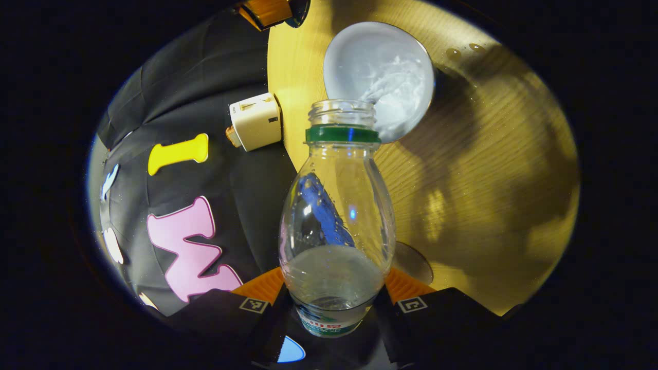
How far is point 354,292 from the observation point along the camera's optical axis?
0.069 meters

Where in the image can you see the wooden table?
(489, 180)

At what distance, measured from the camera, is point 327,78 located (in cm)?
9.0

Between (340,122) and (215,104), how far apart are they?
80.9 cm

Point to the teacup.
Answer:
(379, 77)

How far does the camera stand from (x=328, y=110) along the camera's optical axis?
65 millimetres

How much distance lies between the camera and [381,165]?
0.168 metres

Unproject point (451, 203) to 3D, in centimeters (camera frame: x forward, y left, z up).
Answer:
(10.2, -9.5, -1.4)

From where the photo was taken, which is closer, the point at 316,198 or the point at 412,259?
the point at 316,198

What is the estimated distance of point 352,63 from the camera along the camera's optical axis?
7.9 cm

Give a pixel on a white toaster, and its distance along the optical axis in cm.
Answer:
(255,121), 43.5 cm

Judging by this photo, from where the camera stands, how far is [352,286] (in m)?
0.069

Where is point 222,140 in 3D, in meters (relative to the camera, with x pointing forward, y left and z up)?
(0.529, 0.419, 0.215)

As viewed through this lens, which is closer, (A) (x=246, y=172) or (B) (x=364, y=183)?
(B) (x=364, y=183)

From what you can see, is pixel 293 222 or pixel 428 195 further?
pixel 428 195

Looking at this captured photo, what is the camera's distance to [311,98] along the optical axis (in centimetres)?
24.6

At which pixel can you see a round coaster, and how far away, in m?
(414, 262), 0.164 m

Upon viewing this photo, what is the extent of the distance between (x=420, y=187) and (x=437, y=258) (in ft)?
0.294

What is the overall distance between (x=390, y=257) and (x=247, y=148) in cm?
60.7

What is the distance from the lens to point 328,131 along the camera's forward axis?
0.066 m

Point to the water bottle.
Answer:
(336,216)

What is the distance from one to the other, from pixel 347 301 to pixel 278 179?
1.664 ft
